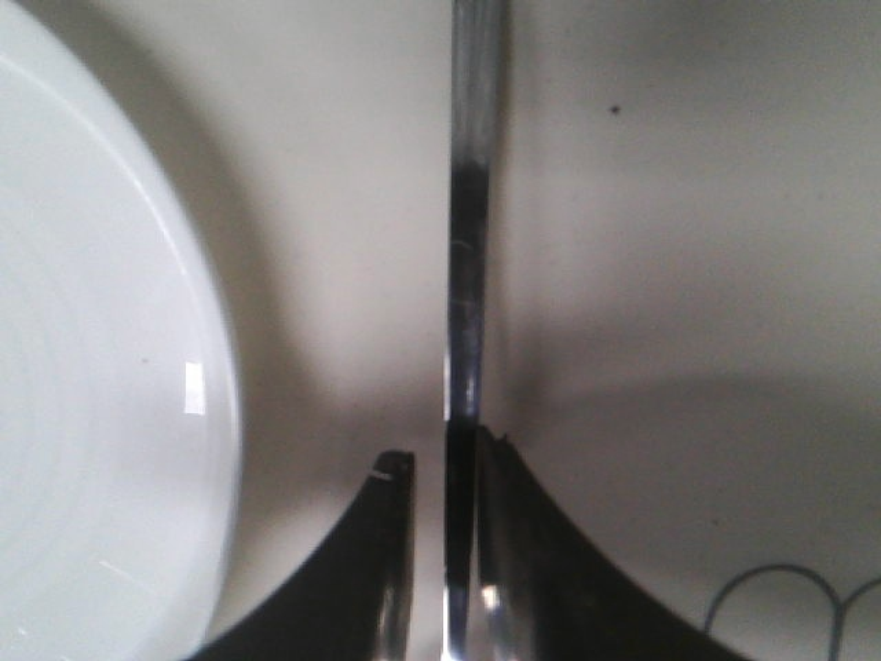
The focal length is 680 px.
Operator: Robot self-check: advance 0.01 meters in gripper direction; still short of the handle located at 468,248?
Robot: Yes
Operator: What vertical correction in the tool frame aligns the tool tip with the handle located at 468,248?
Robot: Up by 0.037 meters
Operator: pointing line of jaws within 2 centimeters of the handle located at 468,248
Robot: No
